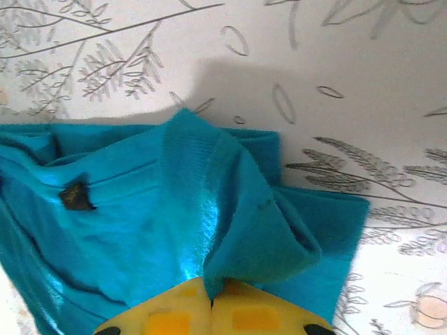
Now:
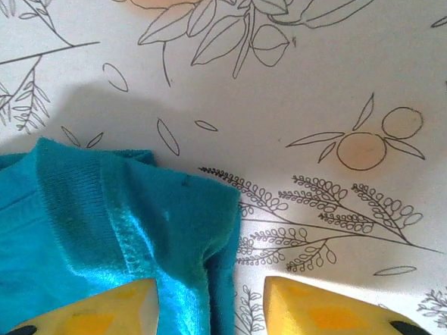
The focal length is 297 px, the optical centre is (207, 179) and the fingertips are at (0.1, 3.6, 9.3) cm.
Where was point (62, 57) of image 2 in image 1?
[181, 21]
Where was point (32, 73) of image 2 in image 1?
[149, 38]
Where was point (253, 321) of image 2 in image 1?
[348, 303]
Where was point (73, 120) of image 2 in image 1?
[183, 86]
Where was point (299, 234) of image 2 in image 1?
[422, 215]
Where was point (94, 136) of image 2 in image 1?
[203, 102]
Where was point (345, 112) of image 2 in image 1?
out of view
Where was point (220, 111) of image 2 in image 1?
[350, 75]
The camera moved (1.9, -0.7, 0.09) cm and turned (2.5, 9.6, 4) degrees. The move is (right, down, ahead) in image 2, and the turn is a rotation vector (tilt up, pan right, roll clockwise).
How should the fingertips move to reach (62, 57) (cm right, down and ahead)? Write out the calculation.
In image 1: (181, 21)
Lens distortion: small
Corrected for the turn = (181, 21) rotated by (-2.5, -9.6, -4) degrees = (120, 36)
Parallax in x = 120 − 62 = 58 px
Pixels from centre = 120 − 207 = -87 px
Depth = (focal length × move right − pixels from centre × move ahead) / parallax = (297 × 1.9 − (-87) × 0.09) / 58 = (564.3 − (-7.83)) / 58 = 572.13 / 58 = 9.9 cm
Right of the camera = (x − centre x) × depth / focal length = (62 − 207) × 9.9 / 297 = -4.8 cm
Down from the camera = (y − centre y) × depth / focal length = (57 − 179) × 9.9 / 297 = -4.1 cm
Offset = (right, down, depth) − fingertips = (-4.8, -4.1, 9.9) − (0.1, 3.6, 9.3) = (-4.9, -7.7, 0.6) cm
Between the fingers? no
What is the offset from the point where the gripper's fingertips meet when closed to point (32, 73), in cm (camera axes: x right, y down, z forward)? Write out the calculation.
In image 1: (149, 38)
Lens distortion: small
Corrected for the turn = (149, 38) rotated by (-2.5, -9.6, -4) degrees = (87, 53)
Parallax in x = 87 − 32 = 55 px
Pixels from centre = 87 − 207 = -120 px
Depth = (focal length × move right − pixels from centre × move ahead) / parallax = (297 × 1.9 − (-120) × 0.09) / 55 = (564.3 − (-10.8)) / 55 = 575.1 / 55 = 10.5 cm
Right of the camera = (x − centre x) × depth / focal length = (32 − 207) × 10.5 / 297 = -6.2 cm
Down from the camera = (y − centre y) × depth / focal length = (73 − 179) × 10.5 / 297 = -3.7 cm
Offset = (right, down, depth) − fingertips = (-6.2, -3.7, 10.5) − (0.1, 3.6, 9.3) = (-6.3, -7.3, 1.2) cm
Between the fingers? no
